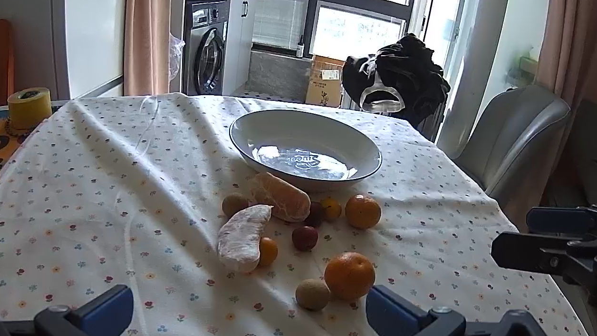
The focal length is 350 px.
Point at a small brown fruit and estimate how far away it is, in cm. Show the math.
Location: (312, 293)
Edge pixels: (295, 294), (330, 294)
Size in pixels = 330 − 295 = 35 px
Physical size ≈ 2.9 cm
Distance from the camera = focal length × physical size / size in pixels = 350 × 2.9 / 35 = 29.0 cm
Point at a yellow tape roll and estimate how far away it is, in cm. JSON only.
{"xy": [29, 106], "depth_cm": 48.7}
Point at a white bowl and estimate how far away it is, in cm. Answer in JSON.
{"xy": [314, 151], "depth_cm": 50.5}
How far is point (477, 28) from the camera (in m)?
1.076
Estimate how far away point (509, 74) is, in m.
1.121
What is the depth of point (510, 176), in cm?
88.2
